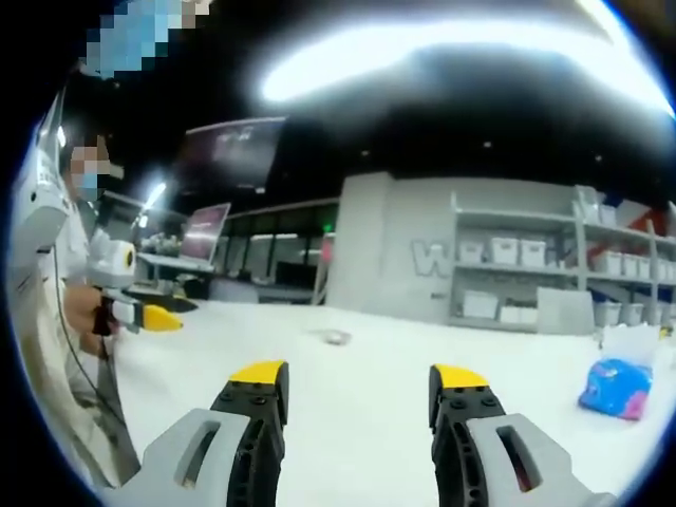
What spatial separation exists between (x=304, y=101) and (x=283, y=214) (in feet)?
8.348

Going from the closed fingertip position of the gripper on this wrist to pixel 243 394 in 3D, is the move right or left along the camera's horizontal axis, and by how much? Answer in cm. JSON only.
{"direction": "left", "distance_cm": 5.4}

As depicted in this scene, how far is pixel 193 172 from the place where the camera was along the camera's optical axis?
74.3cm

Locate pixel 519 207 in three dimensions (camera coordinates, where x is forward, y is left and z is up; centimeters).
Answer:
(253.9, -244.2, 78.7)

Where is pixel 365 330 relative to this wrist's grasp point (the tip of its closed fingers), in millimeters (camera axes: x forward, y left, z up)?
(649, -39, -191)

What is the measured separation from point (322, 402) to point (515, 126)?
9.979ft

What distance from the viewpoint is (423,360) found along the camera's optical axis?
447 millimetres

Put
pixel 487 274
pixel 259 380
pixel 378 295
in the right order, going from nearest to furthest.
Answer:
pixel 259 380 → pixel 487 274 → pixel 378 295

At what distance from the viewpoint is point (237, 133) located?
2.474 ft

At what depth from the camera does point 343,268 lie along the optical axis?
327.1 cm

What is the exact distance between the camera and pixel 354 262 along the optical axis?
3.224 meters

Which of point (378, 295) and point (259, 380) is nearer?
point (259, 380)

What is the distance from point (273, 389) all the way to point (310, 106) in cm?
293.7

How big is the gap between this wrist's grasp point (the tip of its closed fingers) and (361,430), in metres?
0.122

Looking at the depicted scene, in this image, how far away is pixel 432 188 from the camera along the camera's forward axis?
10.473ft

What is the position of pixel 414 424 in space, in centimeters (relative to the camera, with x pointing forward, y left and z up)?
(19.0, -6.8, -17.8)

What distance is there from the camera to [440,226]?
3.036 metres

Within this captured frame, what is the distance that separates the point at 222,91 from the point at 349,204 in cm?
255.2

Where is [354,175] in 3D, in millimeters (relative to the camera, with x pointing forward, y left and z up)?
(3538, -40, 1422)

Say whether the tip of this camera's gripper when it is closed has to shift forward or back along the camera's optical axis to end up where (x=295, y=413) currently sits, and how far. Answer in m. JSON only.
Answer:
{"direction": "forward", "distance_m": 0.062}

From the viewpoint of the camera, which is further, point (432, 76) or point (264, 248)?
point (264, 248)

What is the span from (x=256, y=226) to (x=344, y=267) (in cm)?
250.7

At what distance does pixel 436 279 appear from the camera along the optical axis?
9.607 ft

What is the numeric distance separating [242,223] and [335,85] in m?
3.804

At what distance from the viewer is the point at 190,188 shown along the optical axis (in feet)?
2.421

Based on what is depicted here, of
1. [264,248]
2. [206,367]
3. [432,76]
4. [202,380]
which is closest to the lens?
[202,380]

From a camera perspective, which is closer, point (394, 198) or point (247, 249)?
point (394, 198)
